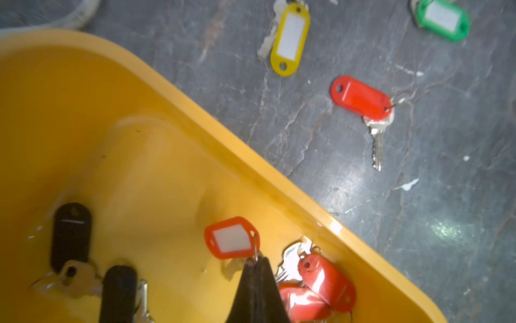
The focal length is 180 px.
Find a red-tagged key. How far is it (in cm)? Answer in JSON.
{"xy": [232, 237], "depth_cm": 11.4}
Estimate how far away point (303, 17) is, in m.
0.134
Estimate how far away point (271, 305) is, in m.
0.063
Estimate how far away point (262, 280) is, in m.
0.076
